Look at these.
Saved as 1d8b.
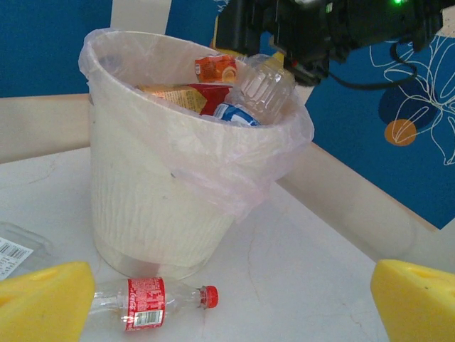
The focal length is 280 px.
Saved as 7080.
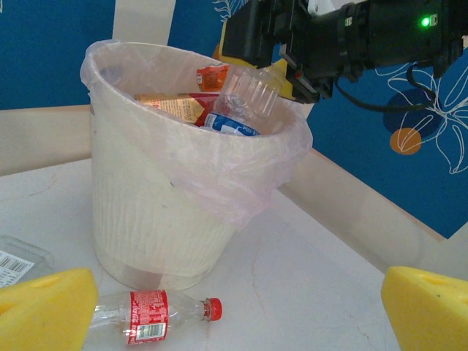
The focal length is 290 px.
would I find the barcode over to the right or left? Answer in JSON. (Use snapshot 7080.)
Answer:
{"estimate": "left"}
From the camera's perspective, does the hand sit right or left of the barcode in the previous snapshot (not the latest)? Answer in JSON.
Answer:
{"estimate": "right"}
